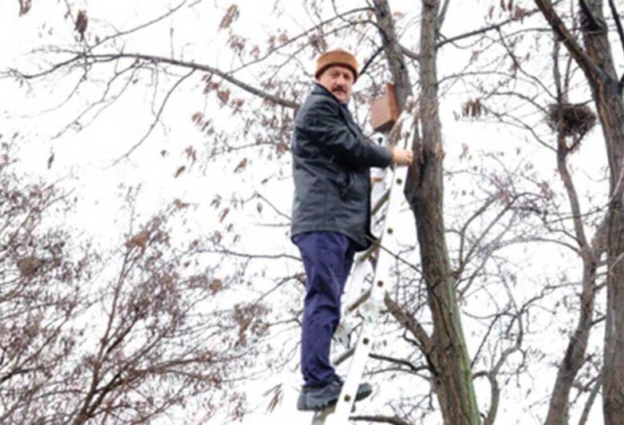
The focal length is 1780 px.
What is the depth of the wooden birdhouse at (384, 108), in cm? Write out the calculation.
Endpoints: (386, 83), (387, 132)
True size ≈ 27.0 cm
Size in the image = √((387 − 386)² + (132 − 83)²) = 49 px
Distance = focal length × true size ÷ size in the image = 1780 × 27.0 ÷ 49 = 980.8 cm
